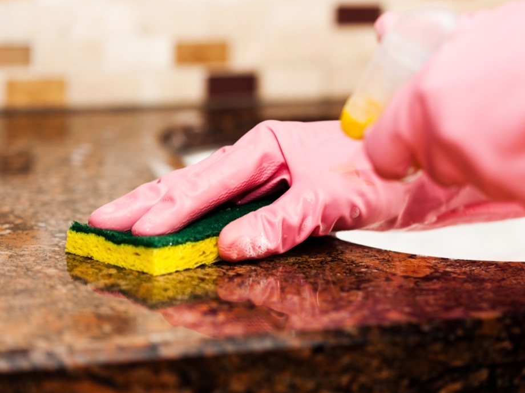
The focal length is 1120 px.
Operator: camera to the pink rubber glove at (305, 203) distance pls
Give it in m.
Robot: about 0.635 m
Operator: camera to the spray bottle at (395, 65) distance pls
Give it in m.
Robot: about 0.537 m
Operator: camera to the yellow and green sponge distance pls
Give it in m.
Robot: about 0.587 m
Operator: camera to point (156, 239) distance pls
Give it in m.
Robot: about 0.589 m
